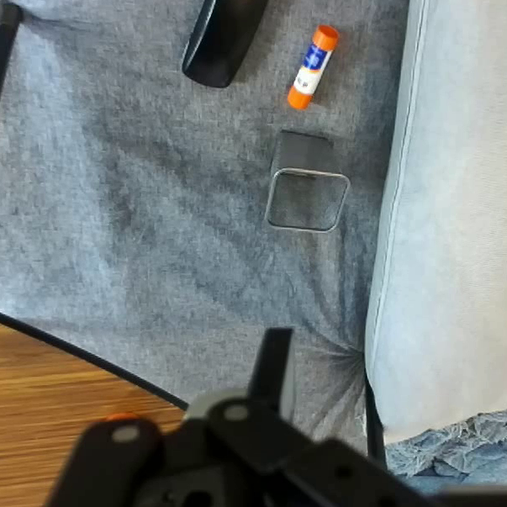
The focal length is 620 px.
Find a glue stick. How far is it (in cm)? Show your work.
Location: (320, 48)
Endpoints: (295, 108), (330, 26)
Span in pixels = sqrt((330 - 295)^2 + (108 - 26)^2) = 89 px
Actual span: about 11.0 cm
Depth = focal length * actual span / span in pixels = 620 * 11.0 / 89 = 76.6 cm
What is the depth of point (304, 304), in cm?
97.5
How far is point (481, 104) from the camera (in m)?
0.65
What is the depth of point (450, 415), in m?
0.94
